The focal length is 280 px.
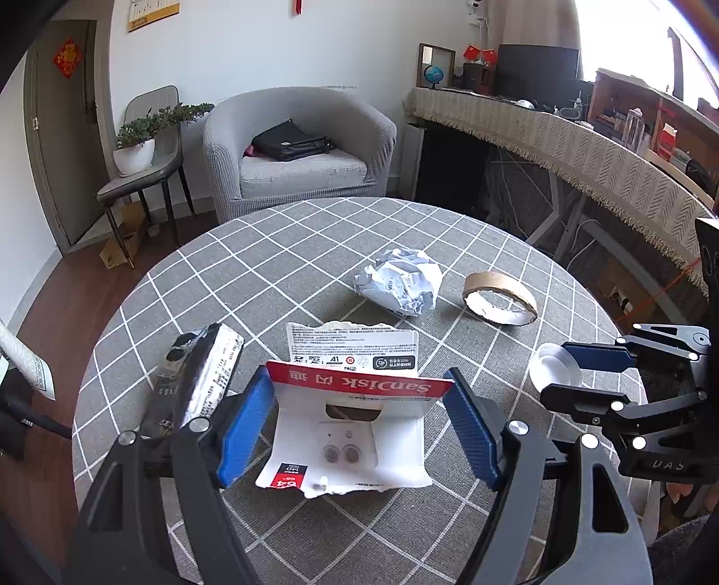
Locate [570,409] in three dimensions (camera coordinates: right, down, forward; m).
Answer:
(0.115, 0.060, 0.106)

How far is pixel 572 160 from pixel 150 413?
97.6cm

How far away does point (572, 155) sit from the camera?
1.775ft

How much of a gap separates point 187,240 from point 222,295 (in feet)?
4.273

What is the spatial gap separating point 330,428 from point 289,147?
112.4 centimetres

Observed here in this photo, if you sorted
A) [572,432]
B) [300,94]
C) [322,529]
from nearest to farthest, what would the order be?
[322,529]
[572,432]
[300,94]

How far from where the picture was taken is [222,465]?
0.062 m

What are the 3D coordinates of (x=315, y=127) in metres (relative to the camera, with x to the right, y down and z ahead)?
(-0.203, -0.825, 1.141)

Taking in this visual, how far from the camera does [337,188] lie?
984mm

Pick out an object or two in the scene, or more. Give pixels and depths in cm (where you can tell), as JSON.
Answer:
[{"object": "black-and-silver wrapper", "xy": [198, 378], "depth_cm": 11.2}, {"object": "crumpled paper ball", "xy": [400, 286], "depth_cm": 17.9}, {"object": "potted plant", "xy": [134, 148]}, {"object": "long draped counter", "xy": [584, 148]}, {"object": "grey armchair", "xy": [314, 174], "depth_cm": 91.6}, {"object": "cardboard tape core", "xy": [500, 299]}]

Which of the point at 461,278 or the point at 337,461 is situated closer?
the point at 337,461

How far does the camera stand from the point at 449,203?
1.546m

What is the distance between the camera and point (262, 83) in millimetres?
1048

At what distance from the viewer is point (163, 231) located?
50.74 inches

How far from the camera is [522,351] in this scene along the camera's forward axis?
17.7 cm

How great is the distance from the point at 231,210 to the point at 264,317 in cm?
84.8

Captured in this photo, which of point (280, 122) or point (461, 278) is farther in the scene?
point (280, 122)

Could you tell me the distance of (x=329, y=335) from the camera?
0.499 ft
